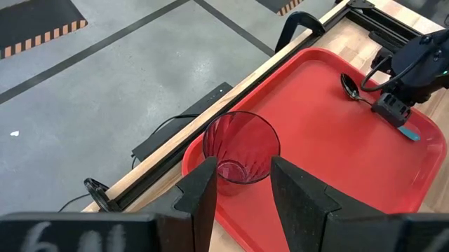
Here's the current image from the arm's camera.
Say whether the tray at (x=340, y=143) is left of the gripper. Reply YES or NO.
NO
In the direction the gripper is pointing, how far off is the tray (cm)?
32.5 cm
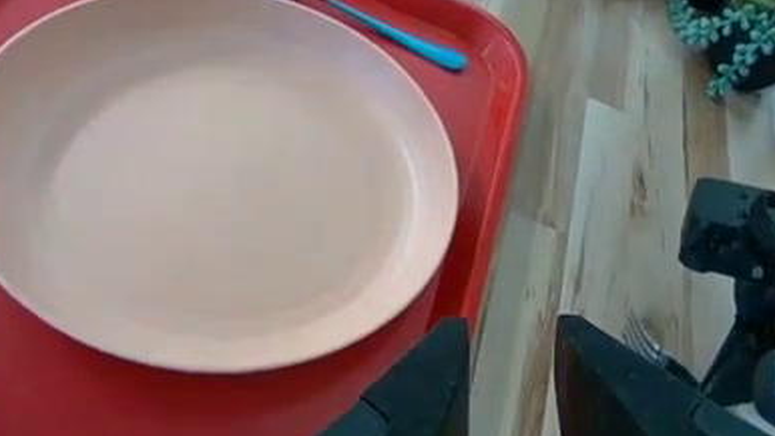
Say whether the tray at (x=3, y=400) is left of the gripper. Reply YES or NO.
YES
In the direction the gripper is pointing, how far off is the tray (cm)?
14.3 cm
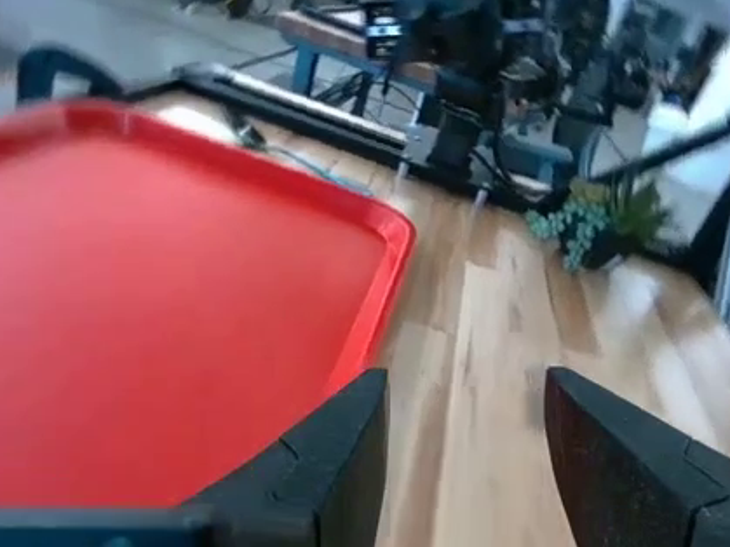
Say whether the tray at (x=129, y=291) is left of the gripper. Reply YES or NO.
YES
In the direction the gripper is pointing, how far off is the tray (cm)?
24.8 cm
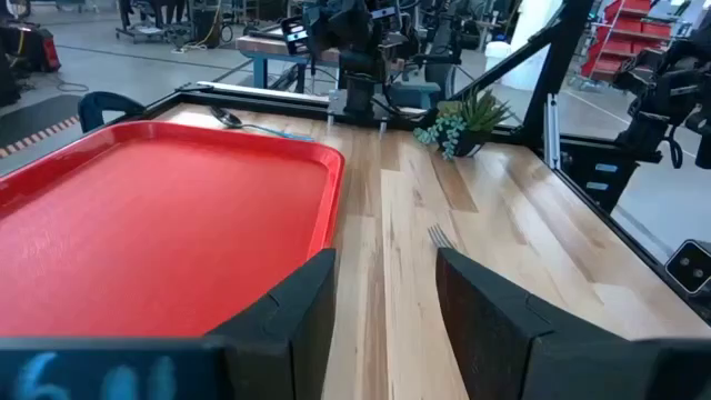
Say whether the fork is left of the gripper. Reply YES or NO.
NO
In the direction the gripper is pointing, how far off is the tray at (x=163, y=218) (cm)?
26.7 cm
